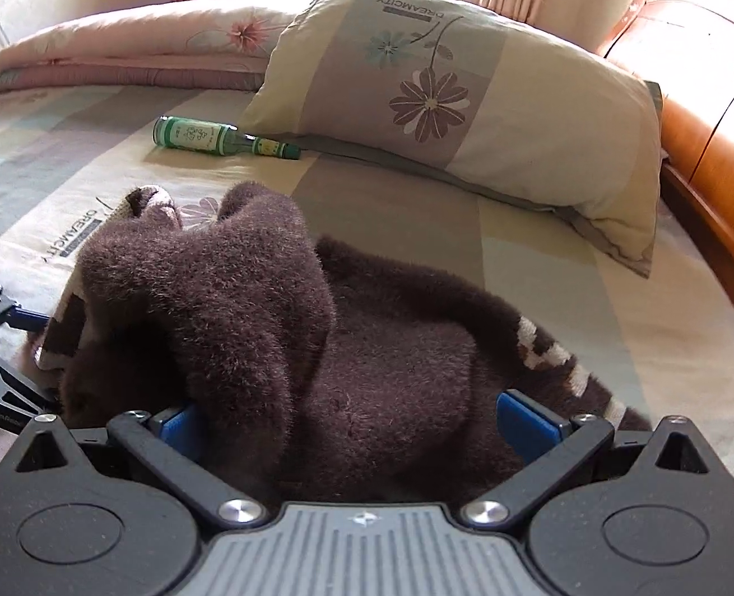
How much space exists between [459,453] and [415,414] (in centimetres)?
4.5

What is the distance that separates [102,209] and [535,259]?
555 millimetres

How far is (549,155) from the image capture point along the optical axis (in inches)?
20.57

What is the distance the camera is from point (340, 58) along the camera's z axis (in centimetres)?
54.6

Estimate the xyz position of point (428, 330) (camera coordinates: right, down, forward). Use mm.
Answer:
(50, 26, 338)

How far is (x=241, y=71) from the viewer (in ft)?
2.563

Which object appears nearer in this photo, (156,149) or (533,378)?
(533,378)

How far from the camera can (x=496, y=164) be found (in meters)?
0.549

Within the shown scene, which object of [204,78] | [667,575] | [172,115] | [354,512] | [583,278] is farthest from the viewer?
[204,78]

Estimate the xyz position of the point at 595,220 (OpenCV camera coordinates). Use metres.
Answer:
(0.338, -0.114, 0.545)

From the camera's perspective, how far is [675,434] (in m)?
0.071

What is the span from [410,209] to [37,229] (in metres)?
0.488

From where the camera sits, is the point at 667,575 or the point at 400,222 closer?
the point at 667,575

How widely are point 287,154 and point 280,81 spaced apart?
0.411 ft

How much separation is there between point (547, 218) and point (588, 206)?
2.63 inches

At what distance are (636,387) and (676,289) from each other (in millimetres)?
261

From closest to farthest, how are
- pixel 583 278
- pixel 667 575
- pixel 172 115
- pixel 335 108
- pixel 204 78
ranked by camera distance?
pixel 667 575, pixel 583 278, pixel 335 108, pixel 172 115, pixel 204 78

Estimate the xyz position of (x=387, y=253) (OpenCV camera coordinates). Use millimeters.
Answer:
(22, -49, 456)

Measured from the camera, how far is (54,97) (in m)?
0.774

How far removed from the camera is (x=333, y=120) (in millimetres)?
581

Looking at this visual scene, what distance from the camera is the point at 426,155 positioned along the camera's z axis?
1.877 ft

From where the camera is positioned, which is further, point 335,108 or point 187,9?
point 187,9

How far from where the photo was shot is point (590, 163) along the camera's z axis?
20.14 inches
